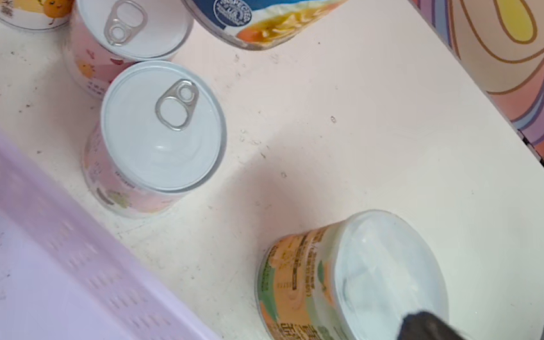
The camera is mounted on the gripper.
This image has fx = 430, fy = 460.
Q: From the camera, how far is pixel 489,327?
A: 416mm
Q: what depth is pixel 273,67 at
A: 367mm
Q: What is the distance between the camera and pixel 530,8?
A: 516mm
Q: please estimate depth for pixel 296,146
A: 358mm
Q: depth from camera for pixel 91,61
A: 241mm
